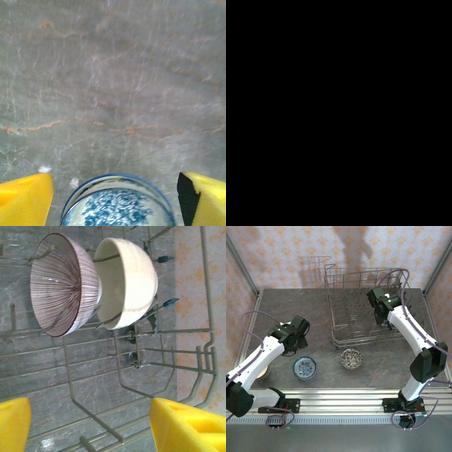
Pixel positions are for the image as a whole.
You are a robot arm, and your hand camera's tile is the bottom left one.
Operator: Do the fingers need to come up or go down in the wrist cam's view to aim at the brown striped bowl at (62,285)?
Robot: Move the hand up.
Operator: Where does the brown striped bowl at (62,285) sit laterally compared with the fingertips? I need it in mm.
Robot: It comes to 39 mm to the left.
Operator: My fingers need to get to the cream bowl at (128,280). Left or right, up or down, forward or back, by how much each? I need it in mm.
Robot: About 39 mm to the right, 42 mm up and 128 mm forward.
Operator: Would a 400 mm advance of the TCP along its approach vector fall short of the brown striped bowl at (62,285)?
Robot: No
